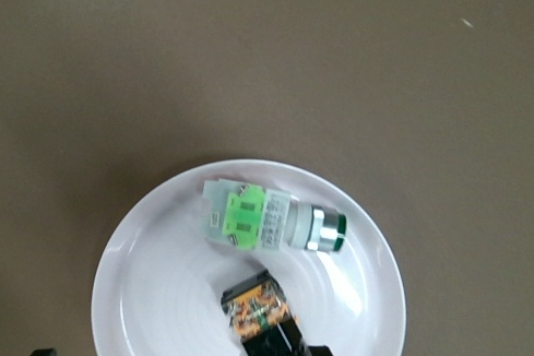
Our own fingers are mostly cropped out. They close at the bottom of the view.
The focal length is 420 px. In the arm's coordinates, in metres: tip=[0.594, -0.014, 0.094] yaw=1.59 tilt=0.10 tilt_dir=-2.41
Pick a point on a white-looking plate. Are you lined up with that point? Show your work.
White-looking plate: at (164, 309)
Spot straight below the gripper: (201, 290)
Offset right in the image: about -0.023 m
Offset up in the image: about -0.012 m
Image right, in the arm's axes = (cos(yaw), sin(yaw)) = (cos(1.59), sin(1.59)) = (-0.019, 1.000)
Image up, in the arm's axes = (-sin(yaw), cos(yaw)) = (-1.000, -0.019)
Move = offset right * image right + offset up * image up = -0.023 * (-0.019, 1.000) + (-0.012) * (-1.000, -0.019) = (0.012, -0.023) m
Goal = tip + move = (0.594, -0.014) + (0.012, -0.023) = (0.606, -0.037) m
Distance to move = sqrt(0.012^2 + (-0.023)^2) = 0.026 m
Lined up (within 0.02 m)? 0.026 >= 0.02, so no
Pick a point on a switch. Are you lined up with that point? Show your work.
Switch: at (263, 329)
Spot straight below the gripper: (201, 290)
Offset right in the image: about 0.037 m
Offset up in the image: about -0.017 m
Image right, in the arm's axes = (cos(yaw), sin(yaw)) = (cos(1.59), sin(1.59)) = (-0.019, 1.000)
Image up, in the arm's axes = (-sin(yaw), cos(yaw)) = (-1.000, -0.019)
Move = offset right * image right + offset up * image up = 0.037 * (-0.019, 1.000) + (-0.017) * (-1.000, -0.019) = (0.016, 0.037) m
Goal = tip + move = (0.594, -0.014) + (0.016, 0.037) = (0.610, 0.023) m
Distance to move = sqrt(0.016^2 + 0.037^2) = 0.040 m
Lined up (within 0.02 m)? 0.040 >= 0.02, so no
